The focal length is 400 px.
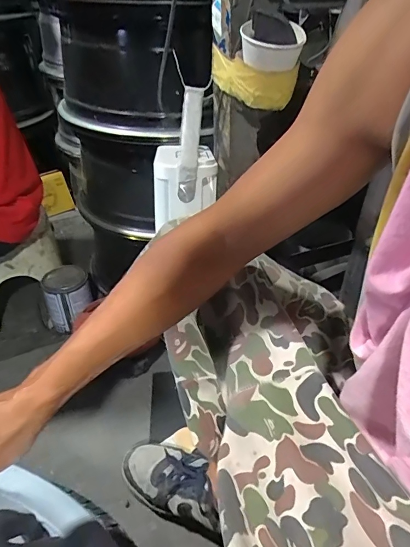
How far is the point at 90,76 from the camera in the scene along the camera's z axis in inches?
30.71

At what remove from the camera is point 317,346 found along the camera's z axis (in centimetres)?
47.9

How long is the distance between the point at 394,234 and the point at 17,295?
104.1 centimetres

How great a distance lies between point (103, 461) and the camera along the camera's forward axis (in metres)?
0.749

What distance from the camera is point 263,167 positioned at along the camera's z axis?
0.347 m

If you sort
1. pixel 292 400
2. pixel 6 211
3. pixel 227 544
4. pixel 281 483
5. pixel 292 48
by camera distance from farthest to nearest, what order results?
1. pixel 6 211
2. pixel 292 48
3. pixel 292 400
4. pixel 281 483
5. pixel 227 544

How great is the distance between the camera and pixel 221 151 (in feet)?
2.144

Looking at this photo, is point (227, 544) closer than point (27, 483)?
Yes

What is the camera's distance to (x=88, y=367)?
387 mm

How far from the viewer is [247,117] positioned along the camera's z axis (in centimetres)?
62.3

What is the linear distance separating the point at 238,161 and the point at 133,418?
1.785 ft

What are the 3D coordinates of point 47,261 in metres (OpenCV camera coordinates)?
(-0.389, -0.029, 0.986)

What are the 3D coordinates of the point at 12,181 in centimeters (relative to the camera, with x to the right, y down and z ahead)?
(-39.1, -18.6, 80.8)

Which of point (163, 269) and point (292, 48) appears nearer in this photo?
point (163, 269)

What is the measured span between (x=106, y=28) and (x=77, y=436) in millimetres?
753

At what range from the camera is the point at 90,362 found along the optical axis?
15.19 inches

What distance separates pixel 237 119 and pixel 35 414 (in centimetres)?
48.9

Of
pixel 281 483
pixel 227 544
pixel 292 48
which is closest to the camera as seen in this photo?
pixel 227 544

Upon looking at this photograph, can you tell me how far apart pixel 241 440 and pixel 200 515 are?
1.000 ft

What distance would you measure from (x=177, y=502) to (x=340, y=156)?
56.0 centimetres

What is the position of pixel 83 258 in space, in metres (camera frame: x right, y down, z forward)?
(-0.435, -0.054, 1.420)

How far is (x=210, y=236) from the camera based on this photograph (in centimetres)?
38.9

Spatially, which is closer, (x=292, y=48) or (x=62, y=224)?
(x=292, y=48)
